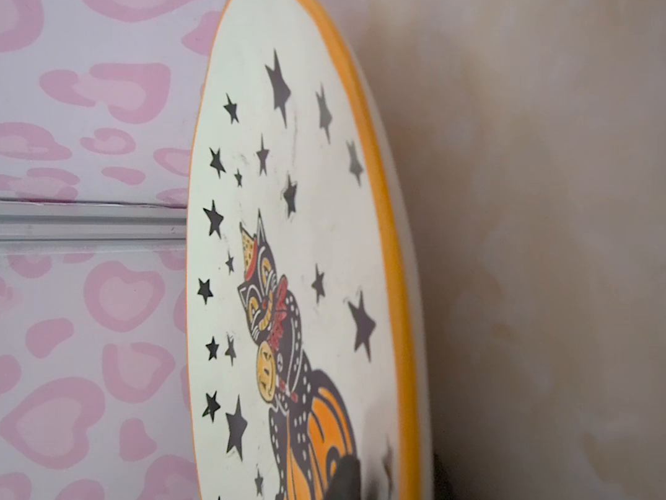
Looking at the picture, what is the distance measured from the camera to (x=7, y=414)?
411 millimetres

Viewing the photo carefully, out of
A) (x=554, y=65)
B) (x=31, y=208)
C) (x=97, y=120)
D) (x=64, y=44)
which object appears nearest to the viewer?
(x=554, y=65)

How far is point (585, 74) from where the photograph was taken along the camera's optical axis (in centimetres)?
6.0

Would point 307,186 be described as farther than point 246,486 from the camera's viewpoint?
No

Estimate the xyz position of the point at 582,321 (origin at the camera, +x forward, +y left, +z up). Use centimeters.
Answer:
(6.2, -4.0, -1.1)

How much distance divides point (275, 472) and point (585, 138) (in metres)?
0.155

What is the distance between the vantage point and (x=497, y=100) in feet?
0.248

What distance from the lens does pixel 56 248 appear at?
459 mm

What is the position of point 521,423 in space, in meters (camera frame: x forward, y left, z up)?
(0.073, -0.035, -0.030)

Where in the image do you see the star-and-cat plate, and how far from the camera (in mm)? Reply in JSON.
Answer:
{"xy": [285, 227], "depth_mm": 150}

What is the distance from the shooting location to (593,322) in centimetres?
6.0

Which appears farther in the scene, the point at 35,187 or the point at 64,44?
the point at 35,187

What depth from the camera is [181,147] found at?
0.388 metres

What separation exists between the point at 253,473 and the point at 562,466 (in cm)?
15.3

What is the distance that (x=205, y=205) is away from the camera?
231 millimetres

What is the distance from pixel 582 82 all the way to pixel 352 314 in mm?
69

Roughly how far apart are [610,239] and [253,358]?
0.161 metres

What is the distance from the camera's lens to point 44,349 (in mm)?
435
